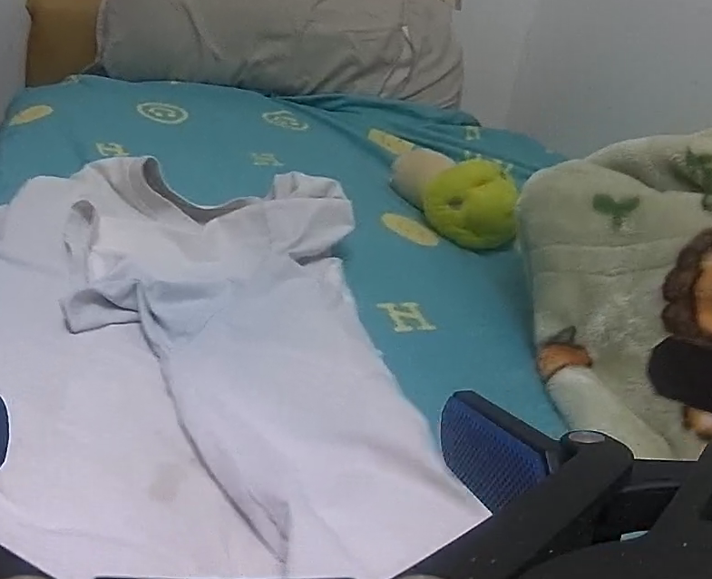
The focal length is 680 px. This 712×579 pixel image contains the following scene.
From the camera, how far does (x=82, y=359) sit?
419 millimetres

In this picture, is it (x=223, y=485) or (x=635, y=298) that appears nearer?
(x=223, y=485)

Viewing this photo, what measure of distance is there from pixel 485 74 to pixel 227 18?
27.84 inches

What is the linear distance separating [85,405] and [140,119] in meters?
0.624

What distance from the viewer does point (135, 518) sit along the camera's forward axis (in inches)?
12.67

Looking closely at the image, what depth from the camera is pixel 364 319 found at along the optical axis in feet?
1.864

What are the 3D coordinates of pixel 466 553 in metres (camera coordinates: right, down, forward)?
(0.014, 0.030, 0.074)

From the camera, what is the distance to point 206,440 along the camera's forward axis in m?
0.378

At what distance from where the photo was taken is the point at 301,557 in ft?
0.973

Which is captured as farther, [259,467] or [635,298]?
[635,298]

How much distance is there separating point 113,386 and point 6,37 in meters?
1.054

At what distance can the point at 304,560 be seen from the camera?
29.5 centimetres

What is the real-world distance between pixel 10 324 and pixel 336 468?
249mm

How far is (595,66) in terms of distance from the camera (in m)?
1.328

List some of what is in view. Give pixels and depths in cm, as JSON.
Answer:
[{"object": "pale white-blue T-shirt", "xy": [211, 328], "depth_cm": 46.8}, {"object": "green plush toy", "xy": [470, 206], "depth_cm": 78.7}, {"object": "grey pillow", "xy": [284, 20], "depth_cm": 110.4}, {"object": "teal bed sheet", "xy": [220, 129], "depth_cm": 94.0}]

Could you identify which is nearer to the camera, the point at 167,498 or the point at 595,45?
the point at 167,498

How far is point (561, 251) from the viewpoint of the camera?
59.3 cm

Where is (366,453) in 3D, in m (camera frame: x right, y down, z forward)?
(0.008, 0.094, 0.384)
